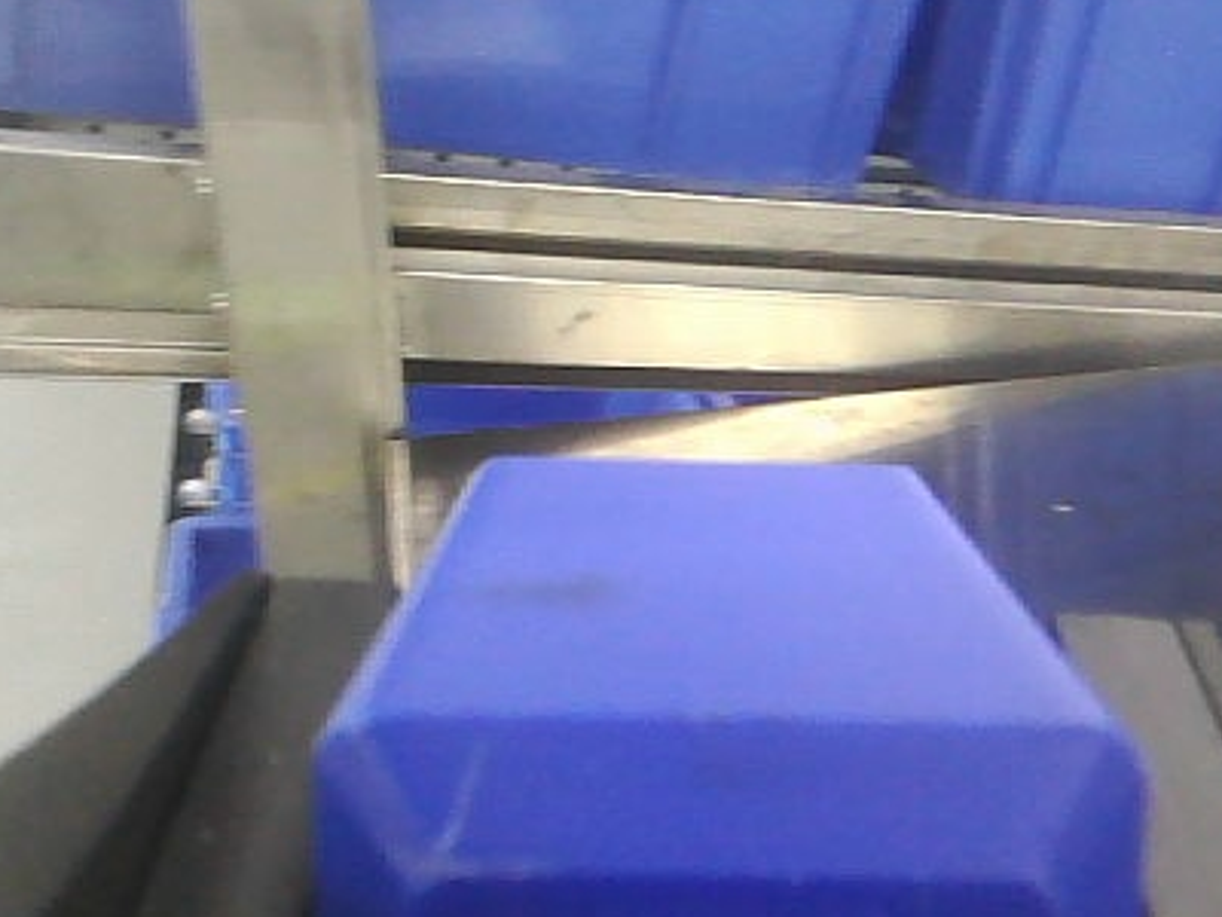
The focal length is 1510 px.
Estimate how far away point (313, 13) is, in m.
0.54
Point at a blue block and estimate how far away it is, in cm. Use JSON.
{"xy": [728, 811], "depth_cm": 7.4}
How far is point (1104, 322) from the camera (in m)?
0.71
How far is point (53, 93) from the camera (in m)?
0.63
